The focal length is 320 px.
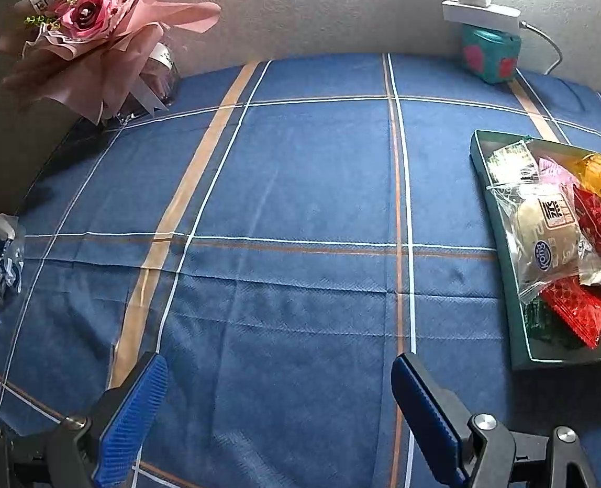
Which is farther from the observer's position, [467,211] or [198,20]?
[198,20]

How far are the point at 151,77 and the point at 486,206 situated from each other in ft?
1.55

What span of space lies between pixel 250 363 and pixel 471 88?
452 mm

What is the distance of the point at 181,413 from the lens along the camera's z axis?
21.1 centimetres

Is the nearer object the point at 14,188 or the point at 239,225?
the point at 239,225

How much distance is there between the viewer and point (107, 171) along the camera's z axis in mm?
413

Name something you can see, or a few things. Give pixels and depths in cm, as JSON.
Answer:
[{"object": "box", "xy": [496, 219], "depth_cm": 23.7}, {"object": "blue plaid cloth", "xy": [305, 204], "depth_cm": 30.4}, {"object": "pink bouquet", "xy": [96, 31], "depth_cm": 27.7}]

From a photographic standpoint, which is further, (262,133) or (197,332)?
(262,133)

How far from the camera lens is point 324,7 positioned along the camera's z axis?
416mm

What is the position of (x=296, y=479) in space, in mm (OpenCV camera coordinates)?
(0, 156, 174)

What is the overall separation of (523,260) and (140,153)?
47.1cm

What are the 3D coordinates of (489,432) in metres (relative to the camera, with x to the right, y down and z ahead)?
(0.050, 0.047, 0.063)

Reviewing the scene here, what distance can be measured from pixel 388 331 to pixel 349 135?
22.6cm

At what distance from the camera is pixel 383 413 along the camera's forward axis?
0.19 m

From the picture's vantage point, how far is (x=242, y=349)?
234 millimetres

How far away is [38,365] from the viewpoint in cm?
25.1

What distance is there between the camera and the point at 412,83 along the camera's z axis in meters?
0.40

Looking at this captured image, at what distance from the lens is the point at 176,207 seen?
33.5cm
